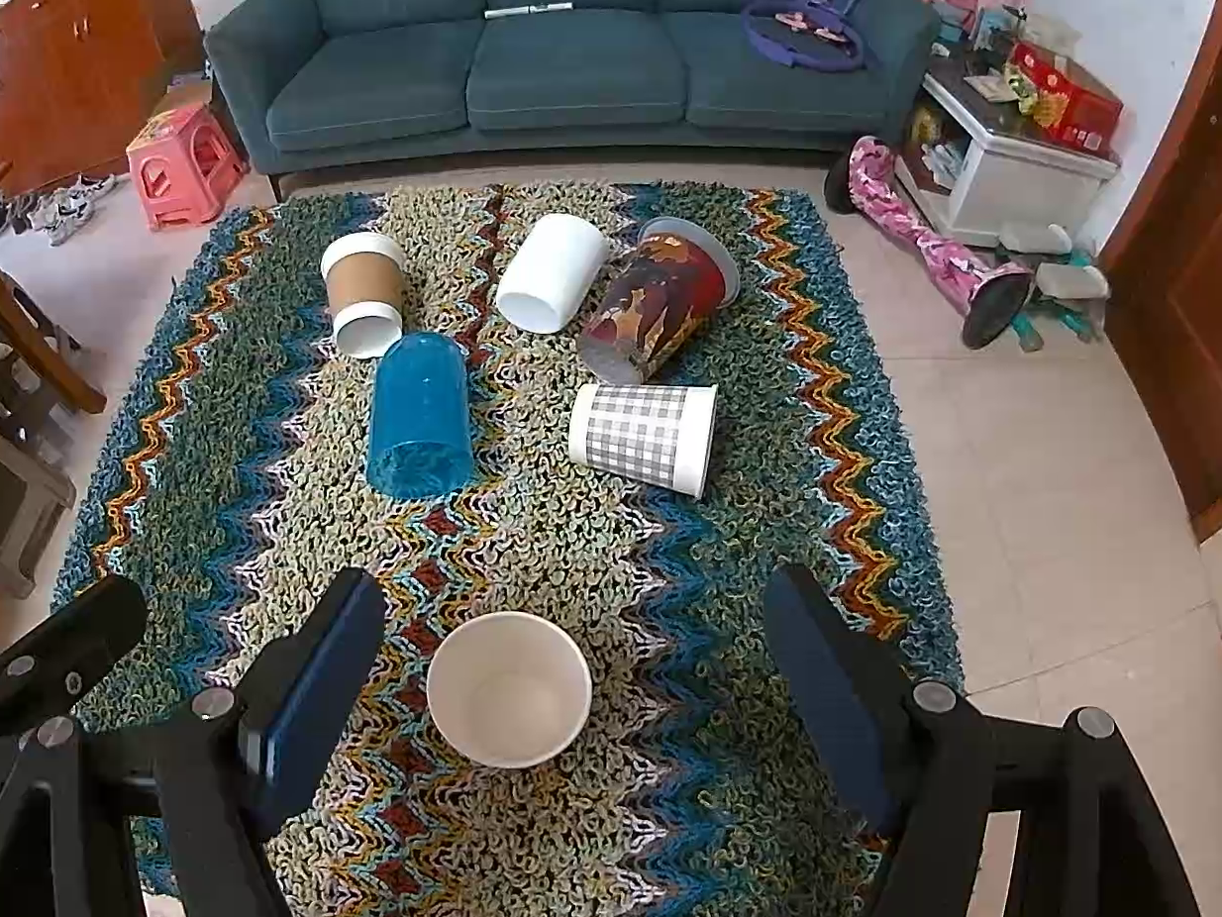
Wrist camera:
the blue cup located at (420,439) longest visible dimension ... 10.7 centimetres
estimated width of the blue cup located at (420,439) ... 6.1 centimetres
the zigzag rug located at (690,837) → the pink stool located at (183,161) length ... 200.9 centimetres
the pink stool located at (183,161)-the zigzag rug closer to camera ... the zigzag rug
